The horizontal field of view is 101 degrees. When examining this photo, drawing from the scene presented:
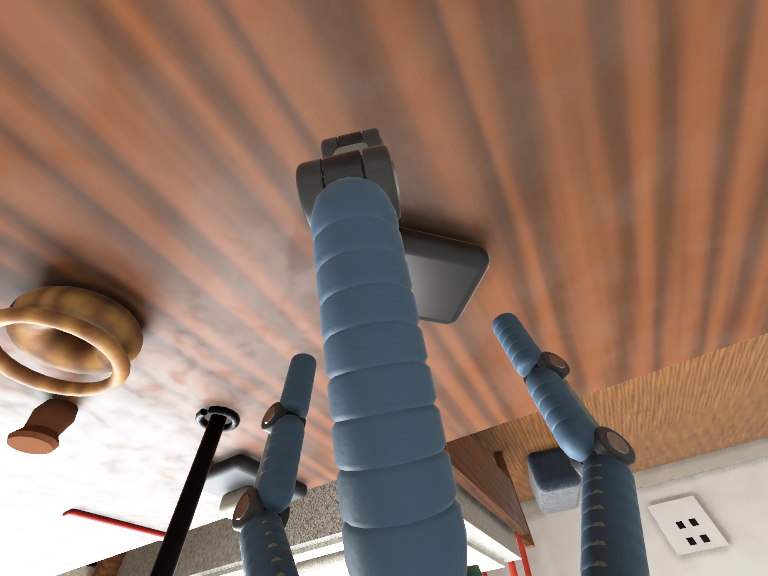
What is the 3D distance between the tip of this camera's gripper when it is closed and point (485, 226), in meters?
0.091

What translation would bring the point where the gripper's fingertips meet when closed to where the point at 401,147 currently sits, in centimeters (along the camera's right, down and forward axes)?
(0.6, -8.4, 0.8)

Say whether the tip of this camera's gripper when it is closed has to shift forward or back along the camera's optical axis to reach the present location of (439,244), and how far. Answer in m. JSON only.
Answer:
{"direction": "forward", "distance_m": 0.029}

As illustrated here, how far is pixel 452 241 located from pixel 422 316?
60mm

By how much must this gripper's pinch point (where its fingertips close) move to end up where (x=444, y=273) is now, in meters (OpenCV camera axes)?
(0.036, -0.013, 0.037)

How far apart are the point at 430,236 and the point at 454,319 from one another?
0.071 metres

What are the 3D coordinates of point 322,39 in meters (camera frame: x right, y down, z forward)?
(-0.029, -0.118, 0.151)

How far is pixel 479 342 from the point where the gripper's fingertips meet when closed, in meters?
0.151

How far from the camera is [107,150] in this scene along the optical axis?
0.571 feet

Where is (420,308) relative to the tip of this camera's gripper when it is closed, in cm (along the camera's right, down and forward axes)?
(2.2, 1.2, 5.5)

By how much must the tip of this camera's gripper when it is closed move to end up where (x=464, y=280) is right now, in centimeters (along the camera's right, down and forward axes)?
(5.1, -0.8, 4.2)

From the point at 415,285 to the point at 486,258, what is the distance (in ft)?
0.166

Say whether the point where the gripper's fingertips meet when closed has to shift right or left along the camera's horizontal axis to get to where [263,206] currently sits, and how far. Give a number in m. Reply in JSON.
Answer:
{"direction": "left", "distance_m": 0.079}

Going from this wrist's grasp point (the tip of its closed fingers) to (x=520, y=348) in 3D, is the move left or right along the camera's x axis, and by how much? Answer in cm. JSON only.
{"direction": "right", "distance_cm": 6.6}

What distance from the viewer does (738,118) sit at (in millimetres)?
187

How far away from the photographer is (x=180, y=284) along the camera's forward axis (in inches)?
9.10

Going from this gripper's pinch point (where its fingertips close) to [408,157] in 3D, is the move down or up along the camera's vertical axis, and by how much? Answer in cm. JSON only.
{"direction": "up", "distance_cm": 8.0}

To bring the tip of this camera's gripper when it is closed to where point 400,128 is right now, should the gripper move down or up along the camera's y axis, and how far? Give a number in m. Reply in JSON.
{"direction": "up", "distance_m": 0.092}

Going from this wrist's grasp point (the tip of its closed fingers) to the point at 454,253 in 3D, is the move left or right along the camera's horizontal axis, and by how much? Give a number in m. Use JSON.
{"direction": "right", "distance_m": 0.042}

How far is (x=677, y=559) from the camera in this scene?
212.5cm
